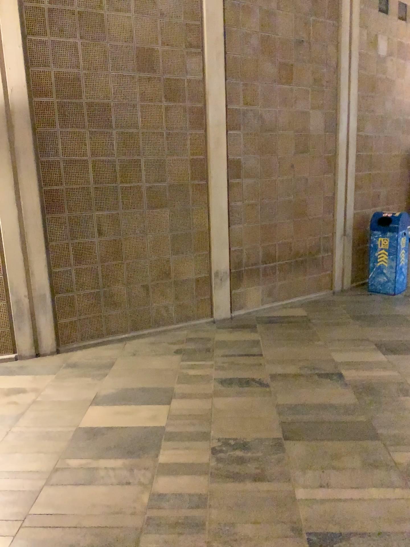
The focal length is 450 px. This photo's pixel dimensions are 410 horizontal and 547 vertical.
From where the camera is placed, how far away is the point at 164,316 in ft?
16.0

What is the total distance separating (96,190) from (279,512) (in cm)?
318

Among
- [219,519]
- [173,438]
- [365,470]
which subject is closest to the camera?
[219,519]

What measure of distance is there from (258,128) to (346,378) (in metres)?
2.84

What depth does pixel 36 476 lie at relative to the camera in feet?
8.37

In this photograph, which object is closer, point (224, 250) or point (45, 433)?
point (45, 433)

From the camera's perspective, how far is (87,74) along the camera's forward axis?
410 centimetres

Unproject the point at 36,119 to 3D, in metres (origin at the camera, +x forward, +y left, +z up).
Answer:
(3.97, 1.47, 1.30)

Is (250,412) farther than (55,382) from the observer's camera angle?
No

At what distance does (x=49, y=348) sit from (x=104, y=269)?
92cm

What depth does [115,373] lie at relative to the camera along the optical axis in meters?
3.87

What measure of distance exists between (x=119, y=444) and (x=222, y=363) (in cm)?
139

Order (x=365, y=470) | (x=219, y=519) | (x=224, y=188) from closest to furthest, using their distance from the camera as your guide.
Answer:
(x=219, y=519) < (x=365, y=470) < (x=224, y=188)

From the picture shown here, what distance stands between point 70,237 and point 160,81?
5.71 feet

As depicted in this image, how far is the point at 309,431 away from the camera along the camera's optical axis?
2.88 m

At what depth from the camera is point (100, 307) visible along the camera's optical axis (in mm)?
4547

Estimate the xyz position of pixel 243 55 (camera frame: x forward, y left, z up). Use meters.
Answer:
(4.83, -0.42, 2.26)

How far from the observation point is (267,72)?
495 cm

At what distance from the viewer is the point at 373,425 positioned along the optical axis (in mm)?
2922

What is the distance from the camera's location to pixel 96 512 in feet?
7.43

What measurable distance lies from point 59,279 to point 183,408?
1.84 metres

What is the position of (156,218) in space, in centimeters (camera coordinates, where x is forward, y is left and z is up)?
(463, 49, 51)
